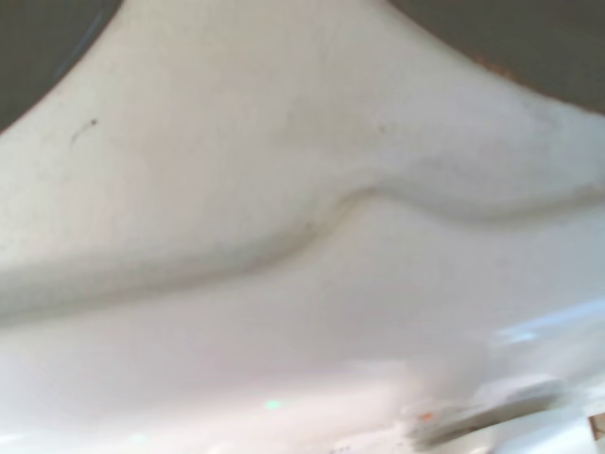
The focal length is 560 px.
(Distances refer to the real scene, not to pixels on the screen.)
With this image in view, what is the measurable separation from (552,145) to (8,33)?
0.111 meters

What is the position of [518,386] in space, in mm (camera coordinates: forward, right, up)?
(136, 50, -37)

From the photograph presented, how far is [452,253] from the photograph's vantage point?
0.364 ft

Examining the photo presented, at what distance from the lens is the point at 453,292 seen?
0.111 metres

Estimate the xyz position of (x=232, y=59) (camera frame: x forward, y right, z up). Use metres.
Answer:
(0.114, -0.016, 0.034)

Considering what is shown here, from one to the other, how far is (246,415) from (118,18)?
0.266 ft

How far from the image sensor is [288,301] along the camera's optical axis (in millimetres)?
105

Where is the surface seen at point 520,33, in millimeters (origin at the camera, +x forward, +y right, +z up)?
(120, 44, 41)

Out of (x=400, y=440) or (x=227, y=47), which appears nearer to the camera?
(x=227, y=47)

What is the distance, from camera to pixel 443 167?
122mm

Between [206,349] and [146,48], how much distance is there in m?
0.059

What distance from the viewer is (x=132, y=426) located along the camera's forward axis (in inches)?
4.15

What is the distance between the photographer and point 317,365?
0.109 meters

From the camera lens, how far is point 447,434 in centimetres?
15.0

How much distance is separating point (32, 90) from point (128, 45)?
0.064ft

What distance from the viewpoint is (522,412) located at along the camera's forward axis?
151 millimetres

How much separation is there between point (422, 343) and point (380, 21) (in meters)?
0.067

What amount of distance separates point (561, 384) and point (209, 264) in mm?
94

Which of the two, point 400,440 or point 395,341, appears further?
point 400,440

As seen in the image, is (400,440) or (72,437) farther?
(400,440)

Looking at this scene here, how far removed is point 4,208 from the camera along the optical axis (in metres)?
0.108
